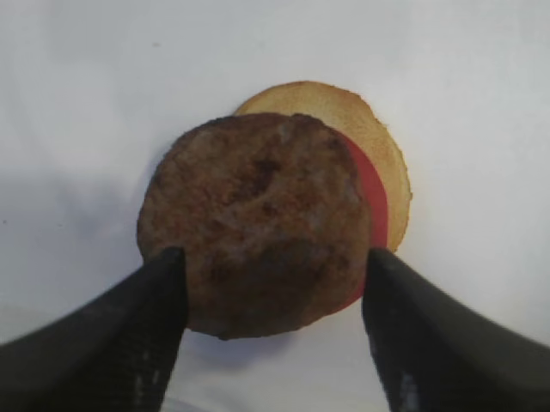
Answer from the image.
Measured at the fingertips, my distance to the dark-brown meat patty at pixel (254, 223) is 3.8 centimeters.
